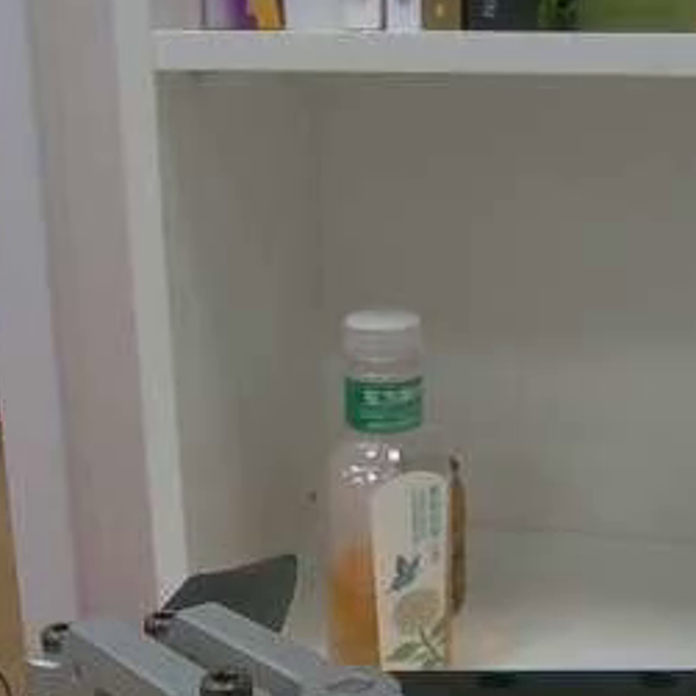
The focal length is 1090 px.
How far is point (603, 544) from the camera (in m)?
0.765
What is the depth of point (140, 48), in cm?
50.2
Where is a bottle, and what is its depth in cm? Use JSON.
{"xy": [386, 489], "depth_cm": 55.3}
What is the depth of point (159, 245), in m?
0.525
